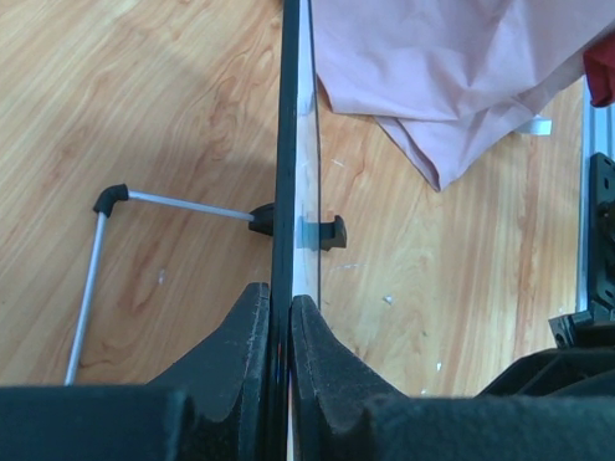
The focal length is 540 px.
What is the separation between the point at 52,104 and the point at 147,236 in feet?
0.353

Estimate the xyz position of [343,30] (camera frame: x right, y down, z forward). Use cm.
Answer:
(3.2, -18.3, 49.3)

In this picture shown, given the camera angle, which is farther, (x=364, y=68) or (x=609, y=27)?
(x=364, y=68)

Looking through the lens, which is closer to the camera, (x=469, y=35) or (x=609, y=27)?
(x=609, y=27)

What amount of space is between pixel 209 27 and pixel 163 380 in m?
0.404

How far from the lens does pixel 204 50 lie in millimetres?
423

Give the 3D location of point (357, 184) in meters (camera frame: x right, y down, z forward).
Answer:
(0.040, -0.038, 0.443)

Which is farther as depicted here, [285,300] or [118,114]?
[118,114]

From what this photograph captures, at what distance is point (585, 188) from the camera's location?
23.88 inches

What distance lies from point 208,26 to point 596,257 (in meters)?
0.433

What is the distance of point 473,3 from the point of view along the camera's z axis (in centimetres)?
48.9

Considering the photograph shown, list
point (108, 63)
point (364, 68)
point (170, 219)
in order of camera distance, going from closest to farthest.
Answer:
1. point (170, 219)
2. point (108, 63)
3. point (364, 68)

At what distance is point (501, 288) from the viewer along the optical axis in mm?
475

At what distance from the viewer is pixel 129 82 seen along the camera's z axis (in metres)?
0.377

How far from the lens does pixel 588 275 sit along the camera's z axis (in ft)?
1.779

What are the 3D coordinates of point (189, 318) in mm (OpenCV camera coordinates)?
(-74, 55, 330)

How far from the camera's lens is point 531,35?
446 millimetres

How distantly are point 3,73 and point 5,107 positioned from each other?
0.082 feet

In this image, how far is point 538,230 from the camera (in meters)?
0.534

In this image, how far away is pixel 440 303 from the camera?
1.427 ft

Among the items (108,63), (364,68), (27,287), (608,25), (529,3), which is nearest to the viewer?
(27,287)

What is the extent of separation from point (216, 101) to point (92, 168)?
0.114 meters

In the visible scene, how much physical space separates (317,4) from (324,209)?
0.208m
